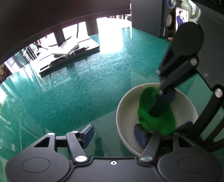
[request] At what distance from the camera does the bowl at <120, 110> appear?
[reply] 14.5 cm
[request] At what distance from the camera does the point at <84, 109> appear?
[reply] 19.8 cm
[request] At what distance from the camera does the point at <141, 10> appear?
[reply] 39.6 cm
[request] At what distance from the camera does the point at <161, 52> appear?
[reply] 32.1 cm
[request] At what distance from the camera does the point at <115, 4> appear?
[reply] 29.8 cm
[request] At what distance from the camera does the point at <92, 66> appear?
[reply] 28.7 cm
